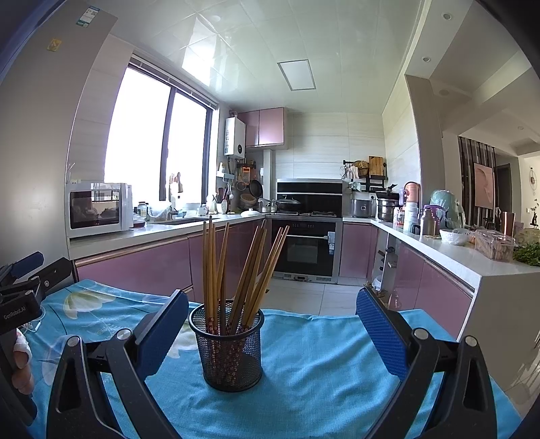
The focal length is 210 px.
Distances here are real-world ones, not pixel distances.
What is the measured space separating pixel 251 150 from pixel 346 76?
5.804 feet

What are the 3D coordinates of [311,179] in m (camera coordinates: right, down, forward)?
(0.548, -0.744, 2.721)

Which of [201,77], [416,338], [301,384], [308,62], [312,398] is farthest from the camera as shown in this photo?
[201,77]

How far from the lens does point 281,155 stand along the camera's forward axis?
2.911 meters

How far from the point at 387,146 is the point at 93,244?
3067mm

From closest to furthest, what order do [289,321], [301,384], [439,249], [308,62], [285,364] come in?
[301,384], [285,364], [289,321], [439,249], [308,62]

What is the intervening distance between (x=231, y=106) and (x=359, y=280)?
2871 millimetres

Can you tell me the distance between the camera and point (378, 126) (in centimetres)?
239.9

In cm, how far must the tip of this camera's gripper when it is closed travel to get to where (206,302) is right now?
15.6

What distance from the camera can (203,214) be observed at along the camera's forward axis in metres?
2.209

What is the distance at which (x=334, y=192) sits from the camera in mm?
2639

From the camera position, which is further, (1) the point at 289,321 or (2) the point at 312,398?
(1) the point at 289,321

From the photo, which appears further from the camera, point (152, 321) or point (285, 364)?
point (285, 364)

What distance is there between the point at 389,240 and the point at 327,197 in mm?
1326

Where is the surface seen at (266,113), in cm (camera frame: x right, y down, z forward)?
(-6.1, -171.5, 260.8)

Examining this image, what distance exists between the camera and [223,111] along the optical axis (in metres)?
2.383

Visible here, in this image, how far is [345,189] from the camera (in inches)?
104.67

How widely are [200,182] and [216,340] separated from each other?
250.1 centimetres

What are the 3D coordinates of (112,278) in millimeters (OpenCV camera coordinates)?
(-668, 188, 672)

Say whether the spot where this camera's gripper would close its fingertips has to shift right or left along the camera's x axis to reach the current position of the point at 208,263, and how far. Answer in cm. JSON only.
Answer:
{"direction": "left", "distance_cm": 8.5}

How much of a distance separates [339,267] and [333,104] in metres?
2.143

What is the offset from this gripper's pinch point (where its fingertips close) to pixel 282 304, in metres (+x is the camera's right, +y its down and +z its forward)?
(0.110, 0.642, 1.780)

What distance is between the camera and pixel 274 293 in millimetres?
2153

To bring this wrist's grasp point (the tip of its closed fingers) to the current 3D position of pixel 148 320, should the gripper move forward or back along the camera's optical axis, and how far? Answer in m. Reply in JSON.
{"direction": "back", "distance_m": 0.053}

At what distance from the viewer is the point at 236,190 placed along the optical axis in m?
2.796

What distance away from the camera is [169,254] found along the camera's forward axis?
40.86 inches

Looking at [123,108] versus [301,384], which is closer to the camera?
[301,384]
